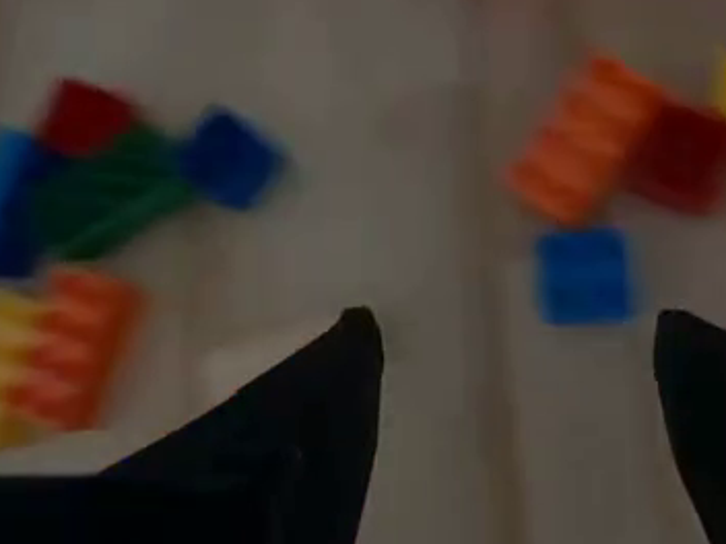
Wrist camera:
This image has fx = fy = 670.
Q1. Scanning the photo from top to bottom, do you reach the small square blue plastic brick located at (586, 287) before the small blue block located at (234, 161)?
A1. No.

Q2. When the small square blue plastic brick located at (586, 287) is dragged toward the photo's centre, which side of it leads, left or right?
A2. Left.

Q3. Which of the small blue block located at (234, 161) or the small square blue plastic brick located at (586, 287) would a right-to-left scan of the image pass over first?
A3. The small square blue plastic brick.

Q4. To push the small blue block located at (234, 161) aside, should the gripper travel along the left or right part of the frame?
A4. Left.

